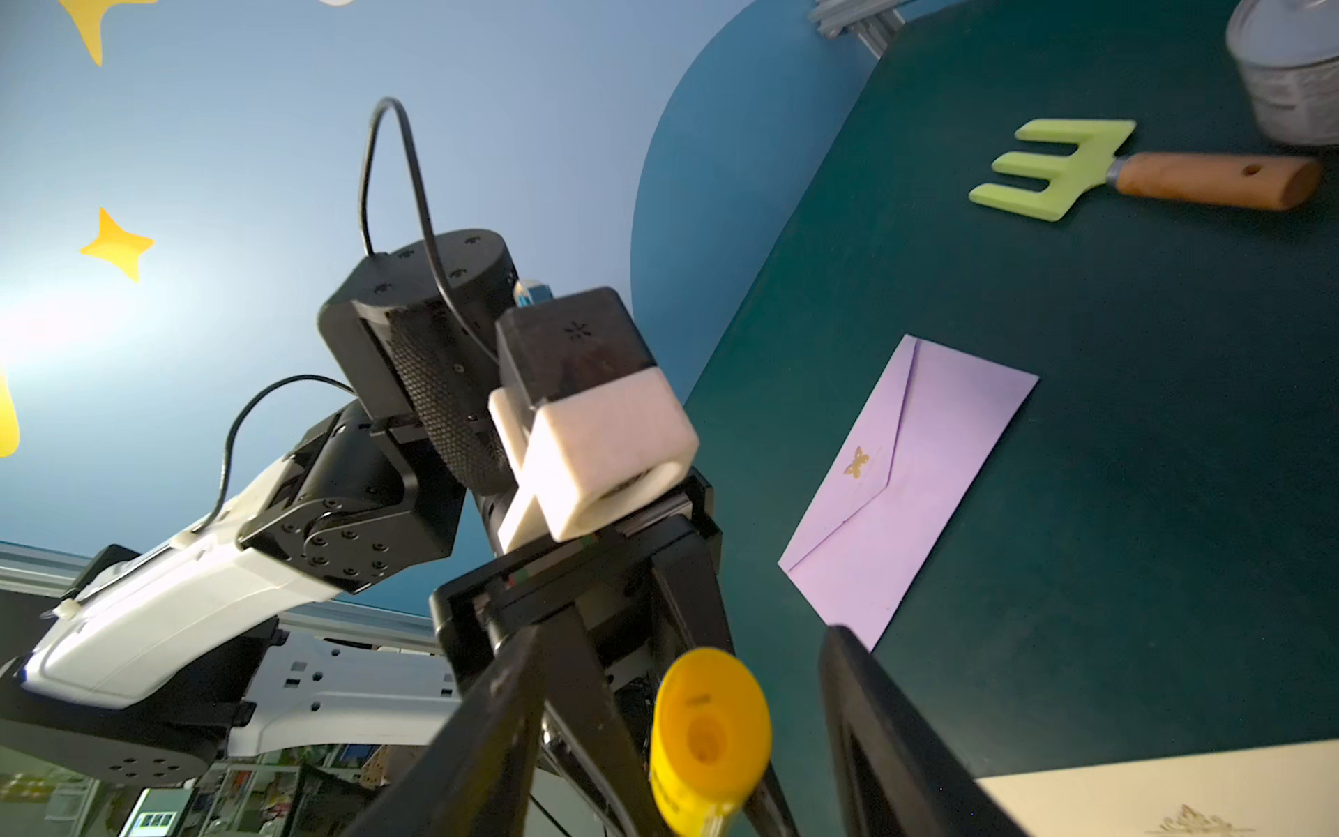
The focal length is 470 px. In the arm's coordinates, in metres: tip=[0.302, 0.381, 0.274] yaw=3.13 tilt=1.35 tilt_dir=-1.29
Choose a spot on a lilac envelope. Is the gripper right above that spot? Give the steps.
Lilac envelope: at (946, 399)
Spot straight below the gripper: (1141, 772)
Gap right in the picture ≈ -0.004 m
Gap up in the picture ≈ 0.210 m
Picture right, in the arm's axes = (cos(yaw), sin(yaw)) = (cos(3.13), sin(3.13)) = (-1.000, 0.012)
Picture up, in the arm's axes = (-sin(yaw), cos(yaw)) = (-0.012, -1.000)
Move = gap right × picture right + gap up × picture up = -0.004 × (-1.000, 0.012) + 0.210 × (-0.012, -1.000) = (0.001, -0.210) m
Goal = tip + move = (0.302, 0.381) + (0.001, -0.210) = (0.303, 0.171) m
Length of the move = √(0.001² + (-0.210)²) = 0.210 m
Lined up (within 0.02 m)? 0.210 ≥ 0.02, so no
